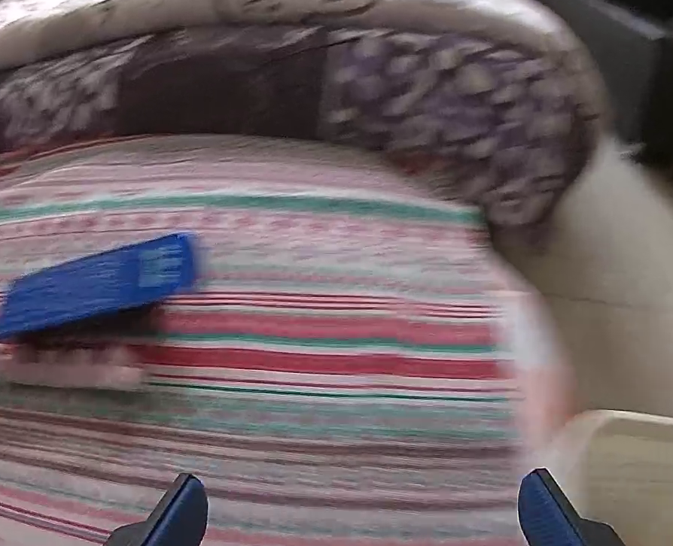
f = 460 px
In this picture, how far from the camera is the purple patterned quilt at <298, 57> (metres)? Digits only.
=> 0.480
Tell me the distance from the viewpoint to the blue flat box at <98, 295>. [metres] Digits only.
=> 0.261
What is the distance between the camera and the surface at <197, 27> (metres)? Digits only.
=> 0.536
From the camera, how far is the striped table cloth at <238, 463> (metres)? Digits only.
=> 0.218
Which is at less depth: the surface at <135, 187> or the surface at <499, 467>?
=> surface at <499, 467>
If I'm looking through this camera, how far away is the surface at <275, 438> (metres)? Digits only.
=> 0.228
